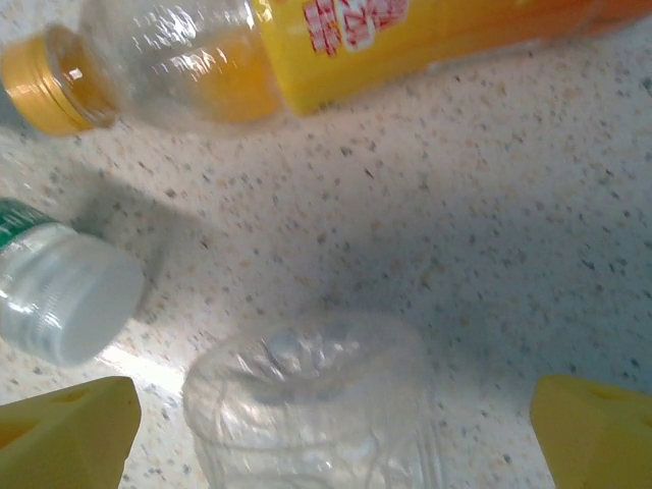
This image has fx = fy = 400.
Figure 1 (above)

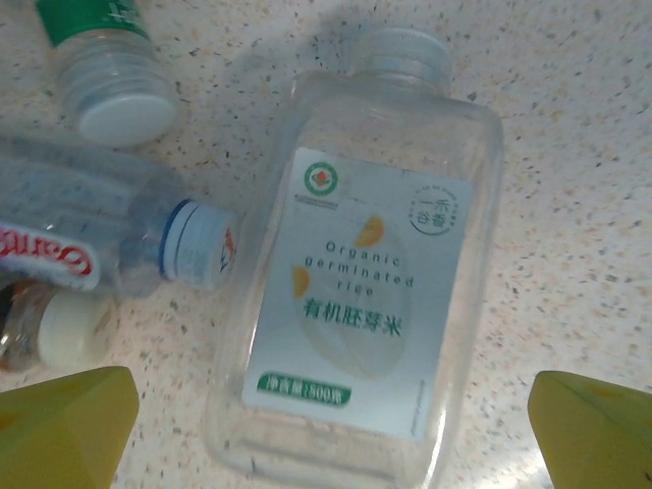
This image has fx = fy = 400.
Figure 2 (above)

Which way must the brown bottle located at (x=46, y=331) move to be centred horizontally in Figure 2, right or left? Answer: right
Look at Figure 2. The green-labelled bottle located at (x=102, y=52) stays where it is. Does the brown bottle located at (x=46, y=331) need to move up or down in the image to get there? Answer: up
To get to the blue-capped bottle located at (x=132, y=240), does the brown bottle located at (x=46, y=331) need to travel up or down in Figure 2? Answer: up
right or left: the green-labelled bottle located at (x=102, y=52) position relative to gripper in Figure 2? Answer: left
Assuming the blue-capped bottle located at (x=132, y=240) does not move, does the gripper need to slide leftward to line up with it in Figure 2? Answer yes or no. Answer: yes
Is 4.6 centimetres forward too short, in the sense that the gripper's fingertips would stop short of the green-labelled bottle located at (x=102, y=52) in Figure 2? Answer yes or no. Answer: yes
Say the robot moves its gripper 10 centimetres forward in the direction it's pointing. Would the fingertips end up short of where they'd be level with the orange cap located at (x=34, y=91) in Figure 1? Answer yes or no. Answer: no
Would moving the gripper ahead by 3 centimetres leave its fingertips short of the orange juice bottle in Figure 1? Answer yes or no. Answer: yes
